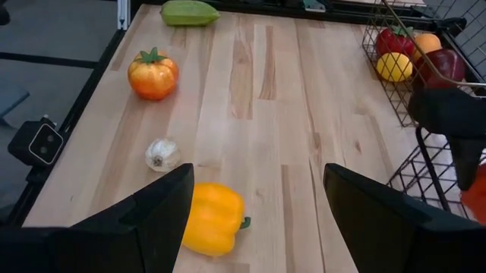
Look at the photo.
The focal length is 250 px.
Q: Is a small leftward camera yaw a good way to centre the garlic?
A: yes
Q: Drag the garlic horizontally toward the nearest side edge of the frame. Which of its sides is at the front, left or right?
A: left
